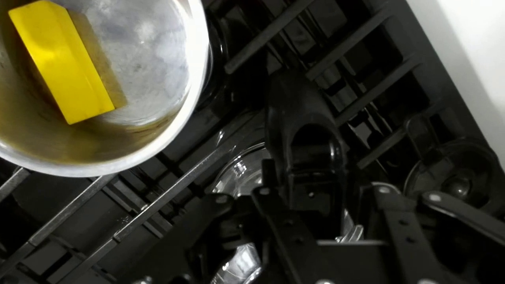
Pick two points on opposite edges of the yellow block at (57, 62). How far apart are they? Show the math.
Physical size: about 3.7 cm
Edge pixels: (39, 72), (85, 47)
Size in the image = sqrt((85 - 39)^2 + (72 - 47)^2) = 52 px
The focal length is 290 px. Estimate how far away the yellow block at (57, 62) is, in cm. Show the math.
Distance = focal length * physical size / size in the image = 290 * 3.7 / 52 = 20.6 cm
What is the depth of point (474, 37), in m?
0.288
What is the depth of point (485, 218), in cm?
10.6
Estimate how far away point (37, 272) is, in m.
0.309
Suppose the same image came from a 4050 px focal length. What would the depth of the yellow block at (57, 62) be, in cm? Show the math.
Distance = focal length * physical size / size in the image = 4050 * 3.7 / 52 = 288.2 cm
